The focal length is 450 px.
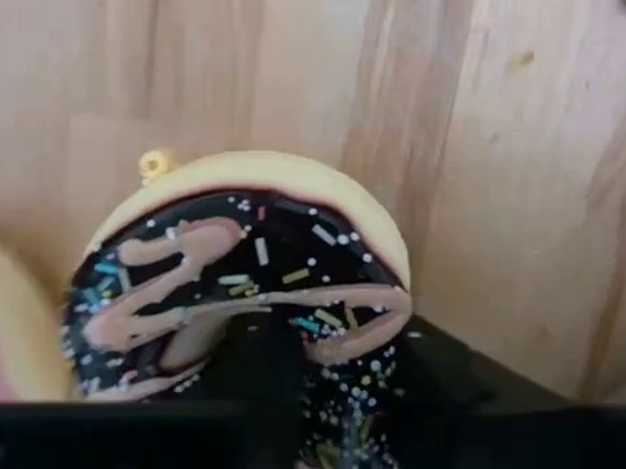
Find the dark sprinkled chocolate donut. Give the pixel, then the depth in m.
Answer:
[244, 281], 0.083 m

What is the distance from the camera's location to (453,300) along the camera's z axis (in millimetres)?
112

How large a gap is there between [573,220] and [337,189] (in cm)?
6.0

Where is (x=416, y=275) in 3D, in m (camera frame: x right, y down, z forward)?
(0.025, 0.010, 0.111)

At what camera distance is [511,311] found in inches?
4.38

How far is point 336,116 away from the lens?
10.5 cm

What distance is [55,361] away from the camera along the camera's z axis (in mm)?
105

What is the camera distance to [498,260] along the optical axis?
109mm

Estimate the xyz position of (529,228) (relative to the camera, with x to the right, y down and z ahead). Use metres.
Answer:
(0.051, -0.001, 0.107)

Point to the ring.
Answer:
[354,322]

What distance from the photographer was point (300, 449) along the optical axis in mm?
88

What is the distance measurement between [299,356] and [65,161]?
80mm

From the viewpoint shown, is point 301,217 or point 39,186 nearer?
point 301,217

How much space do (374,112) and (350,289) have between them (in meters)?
0.046

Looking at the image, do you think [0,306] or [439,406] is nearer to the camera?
[439,406]

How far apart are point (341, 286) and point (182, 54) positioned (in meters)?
0.069

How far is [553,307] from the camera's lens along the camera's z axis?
0.361 feet

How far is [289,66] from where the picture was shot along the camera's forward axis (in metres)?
0.104

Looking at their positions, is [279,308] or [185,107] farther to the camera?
[185,107]
